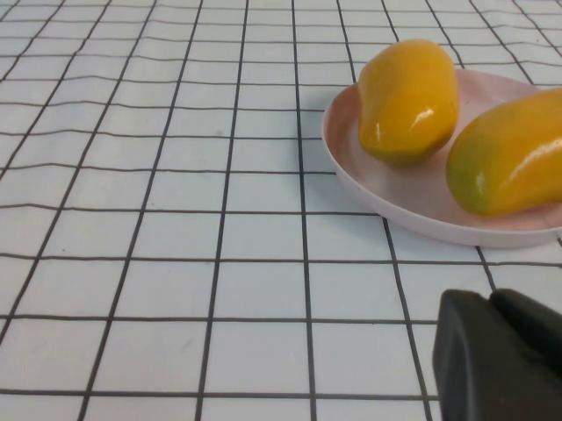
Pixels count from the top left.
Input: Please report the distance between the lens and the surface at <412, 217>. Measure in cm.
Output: Depth: 27.4 cm.
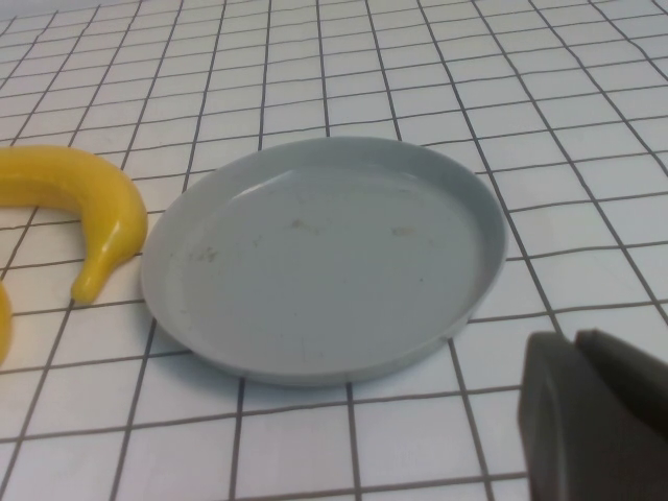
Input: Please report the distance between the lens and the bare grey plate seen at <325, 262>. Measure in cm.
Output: Depth: 34.0 cm.
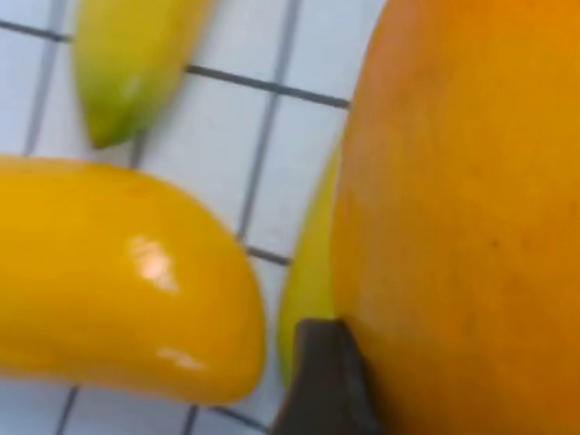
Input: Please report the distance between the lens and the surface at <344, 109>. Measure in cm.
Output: Depth: 22.2 cm.
